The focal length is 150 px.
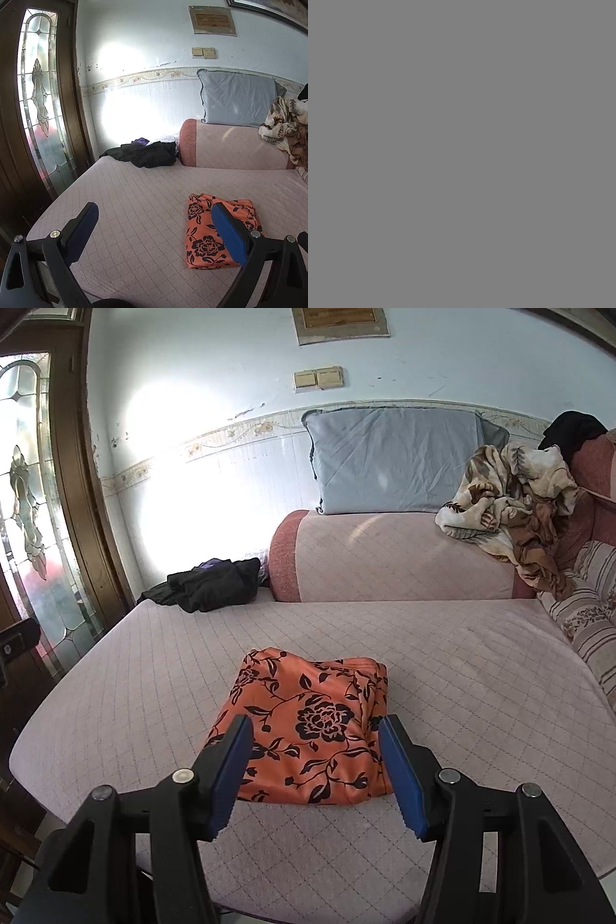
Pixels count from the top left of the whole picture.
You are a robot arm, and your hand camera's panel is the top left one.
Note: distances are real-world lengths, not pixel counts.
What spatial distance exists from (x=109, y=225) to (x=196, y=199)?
1.004 ft

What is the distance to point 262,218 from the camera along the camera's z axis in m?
0.371

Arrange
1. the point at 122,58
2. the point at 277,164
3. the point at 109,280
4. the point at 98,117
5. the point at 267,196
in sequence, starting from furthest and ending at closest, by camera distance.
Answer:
the point at 98,117 > the point at 122,58 > the point at 277,164 > the point at 267,196 > the point at 109,280

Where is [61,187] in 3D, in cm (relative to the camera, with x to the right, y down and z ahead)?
(-72.9, 25.0, 95.0)

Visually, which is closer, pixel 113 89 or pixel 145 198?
pixel 145 198

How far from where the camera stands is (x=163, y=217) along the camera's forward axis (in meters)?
0.458

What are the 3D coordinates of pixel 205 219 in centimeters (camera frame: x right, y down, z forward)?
(14.8, 18.4, 36.4)

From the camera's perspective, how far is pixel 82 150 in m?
1.188

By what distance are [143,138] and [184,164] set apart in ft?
1.455

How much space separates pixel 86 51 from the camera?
996 millimetres

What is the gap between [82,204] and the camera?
0.535m

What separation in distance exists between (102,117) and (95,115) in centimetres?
8.1

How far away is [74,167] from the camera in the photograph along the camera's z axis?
110.1 cm

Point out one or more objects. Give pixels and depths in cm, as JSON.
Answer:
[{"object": "grey-blue pillow", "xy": [238, 100], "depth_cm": 75.9}, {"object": "pink bolster", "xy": [233, 147], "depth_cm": 72.4}, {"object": "wooden door", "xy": [38, 95], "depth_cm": 69.7}]

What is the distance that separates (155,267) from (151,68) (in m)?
1.132

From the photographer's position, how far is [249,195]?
500 mm

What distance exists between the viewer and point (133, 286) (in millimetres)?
234

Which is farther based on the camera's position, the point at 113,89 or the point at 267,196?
the point at 113,89
